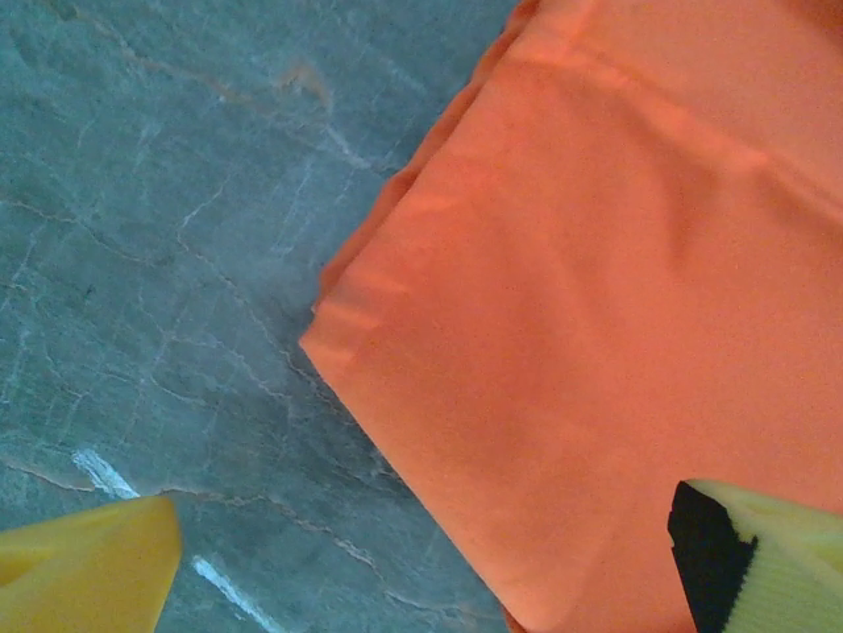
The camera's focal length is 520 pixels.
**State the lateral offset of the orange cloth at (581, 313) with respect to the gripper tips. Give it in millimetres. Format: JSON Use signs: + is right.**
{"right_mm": 49}

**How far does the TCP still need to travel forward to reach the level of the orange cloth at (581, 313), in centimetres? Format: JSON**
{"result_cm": 8}

